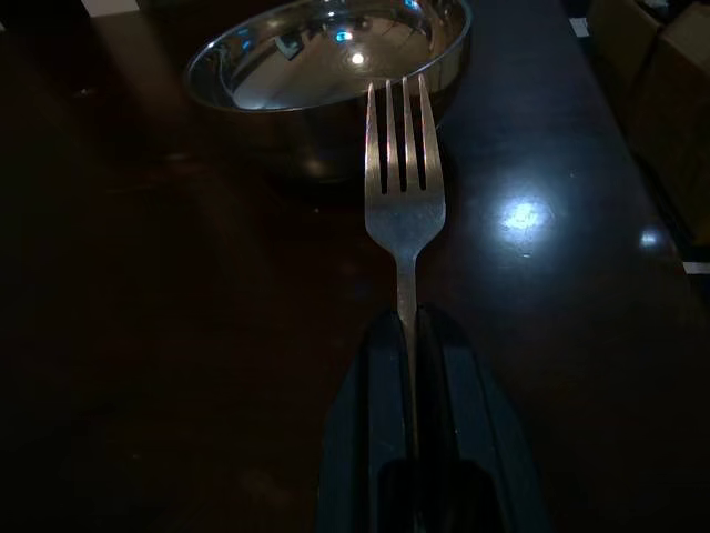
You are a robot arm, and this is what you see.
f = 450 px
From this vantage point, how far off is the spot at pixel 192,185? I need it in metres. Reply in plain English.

In camera coordinates, the spot at pixel 192,185 has a depth of 0.285 metres.

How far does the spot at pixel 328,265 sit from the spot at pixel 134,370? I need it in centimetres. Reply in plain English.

The distance from the spot at pixel 134,370 to the spot at pixel 328,265 is 9.6 centimetres.

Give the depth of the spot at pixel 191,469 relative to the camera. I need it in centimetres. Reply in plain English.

The range from the camera to the spot at pixel 191,469 is 15.4 centimetres.

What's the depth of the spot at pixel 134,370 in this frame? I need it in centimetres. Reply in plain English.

The camera is separated from the spot at pixel 134,370 by 18.9 centimetres.

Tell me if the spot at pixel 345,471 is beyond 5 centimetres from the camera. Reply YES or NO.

YES

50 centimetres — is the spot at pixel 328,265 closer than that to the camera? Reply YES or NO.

YES

